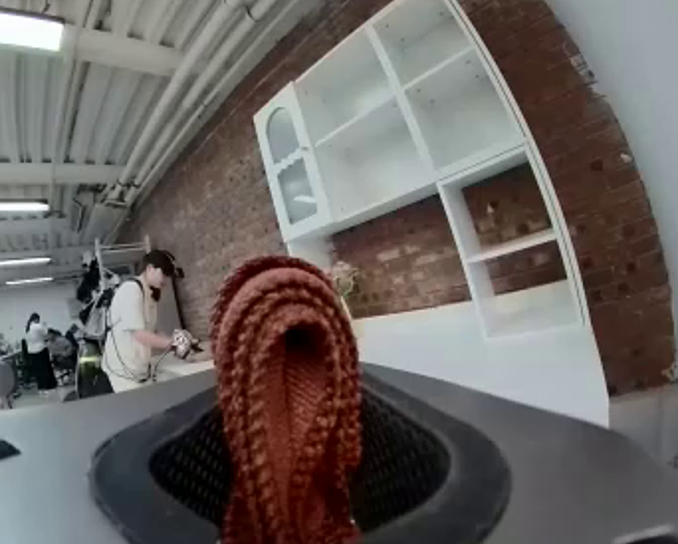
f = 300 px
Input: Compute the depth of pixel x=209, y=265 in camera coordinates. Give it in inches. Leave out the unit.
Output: 95.1
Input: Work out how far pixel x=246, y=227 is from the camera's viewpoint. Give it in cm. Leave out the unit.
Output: 200.6
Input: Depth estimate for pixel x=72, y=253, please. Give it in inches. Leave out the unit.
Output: 148.9
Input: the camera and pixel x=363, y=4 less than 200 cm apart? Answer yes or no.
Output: Yes.
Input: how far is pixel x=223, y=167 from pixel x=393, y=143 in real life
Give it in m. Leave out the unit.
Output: 1.463
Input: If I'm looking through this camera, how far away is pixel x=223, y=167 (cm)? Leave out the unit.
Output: 208.6
